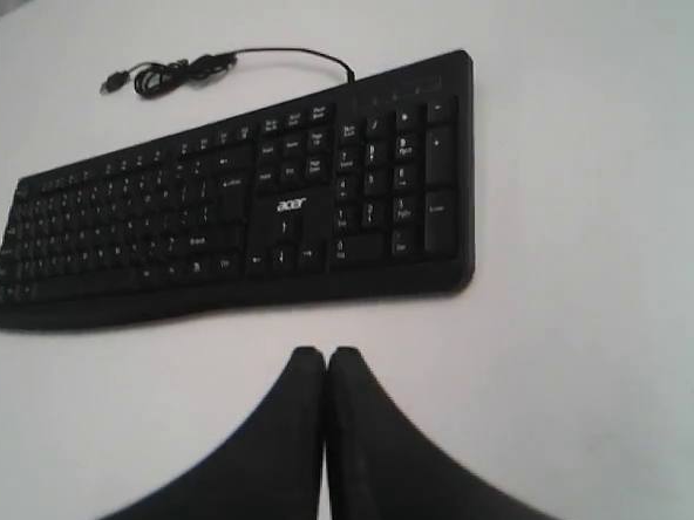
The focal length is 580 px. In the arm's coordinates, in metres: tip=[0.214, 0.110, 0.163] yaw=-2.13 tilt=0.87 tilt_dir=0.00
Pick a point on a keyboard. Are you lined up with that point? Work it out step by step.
Keyboard: at (332, 193)
Where the gripper would land, going straight down: (521, 449)
Gap right in the image ≈ -0.093 m
Gap up in the image ≈ 0.146 m
Image right, in the arm's axes = (cos(yaw), sin(yaw)) = (cos(-2.13), sin(-2.13)) = (-0.531, -0.848)
Image up, in the arm's axes = (-sin(yaw), cos(yaw)) = (0.848, -0.531)
Move = gap right · image right + gap up · image up = -0.093 · (-0.531, -0.848) + 0.146 · (0.848, -0.531) = (0.173, 0.001) m
Goal = tip + move = (0.214, 0.110) + (0.173, 0.001) = (0.387, 0.111) m
Length of the move = √(0.173² + 0.001²) = 0.173 m
Lined up (within 0.02 m)? 0.173 ≥ 0.02, so no
